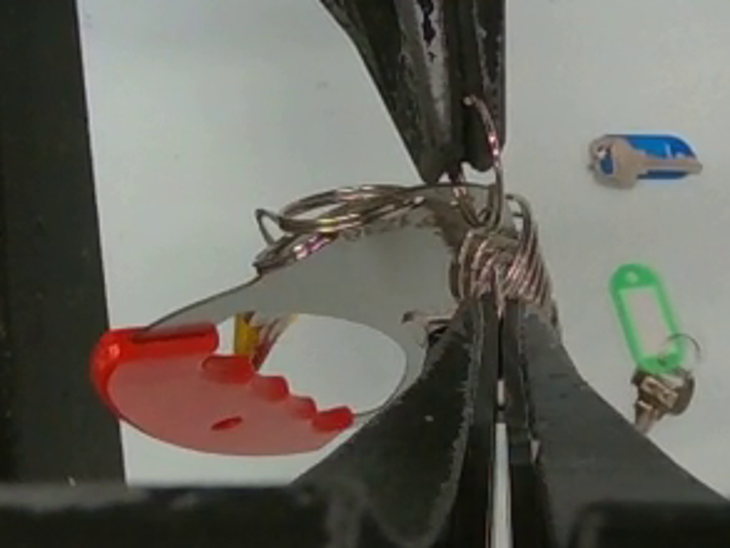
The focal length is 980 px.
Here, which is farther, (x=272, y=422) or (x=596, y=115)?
(x=596, y=115)

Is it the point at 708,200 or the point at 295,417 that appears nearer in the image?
the point at 295,417

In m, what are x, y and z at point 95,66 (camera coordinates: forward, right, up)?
(0.420, -0.110, 0.087)

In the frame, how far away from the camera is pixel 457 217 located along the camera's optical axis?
0.15m

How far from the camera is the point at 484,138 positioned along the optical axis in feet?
0.50

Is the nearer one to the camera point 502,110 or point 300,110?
point 502,110

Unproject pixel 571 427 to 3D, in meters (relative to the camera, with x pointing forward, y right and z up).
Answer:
(0.093, 0.020, -0.015)

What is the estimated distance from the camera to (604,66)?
448 millimetres

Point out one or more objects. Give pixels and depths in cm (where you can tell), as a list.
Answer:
- keyring (352, 262)
- blue key (644, 158): 42.4 cm

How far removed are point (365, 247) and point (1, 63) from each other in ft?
1.03

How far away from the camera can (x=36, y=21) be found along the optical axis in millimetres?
432

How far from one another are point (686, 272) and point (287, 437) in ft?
0.77

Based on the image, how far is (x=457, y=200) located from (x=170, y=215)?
25.9 centimetres

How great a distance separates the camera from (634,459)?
8.4 centimetres

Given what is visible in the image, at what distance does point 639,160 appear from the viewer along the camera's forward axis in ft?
1.39

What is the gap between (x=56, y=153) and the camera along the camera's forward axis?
16.04 inches

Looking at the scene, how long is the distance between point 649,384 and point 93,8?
0.929ft

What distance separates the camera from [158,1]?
1.433 feet
